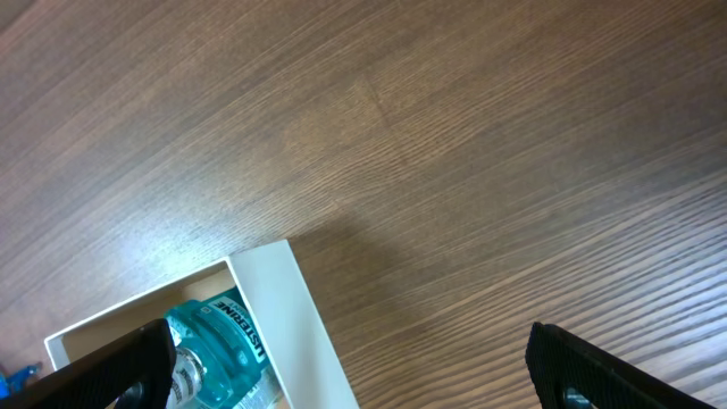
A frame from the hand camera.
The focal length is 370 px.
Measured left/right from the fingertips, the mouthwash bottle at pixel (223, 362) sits 0.088m left.
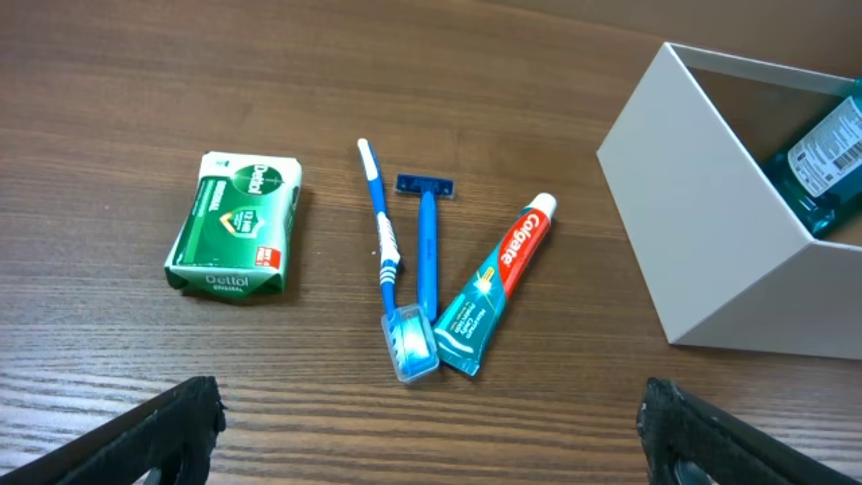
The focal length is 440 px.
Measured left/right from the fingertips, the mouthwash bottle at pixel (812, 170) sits 0.278m right.
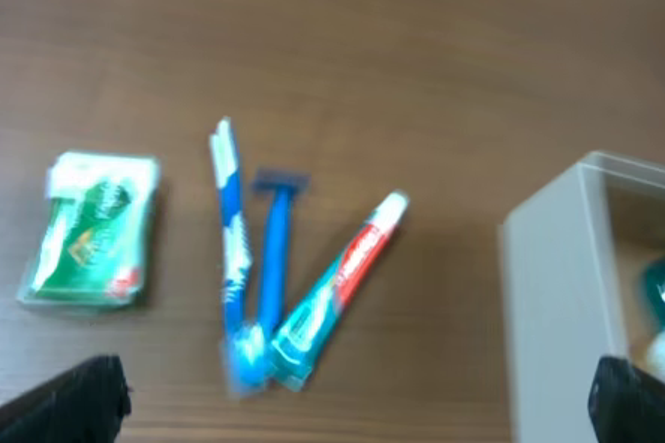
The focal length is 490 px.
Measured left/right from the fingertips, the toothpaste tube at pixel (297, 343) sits 0.039m left.
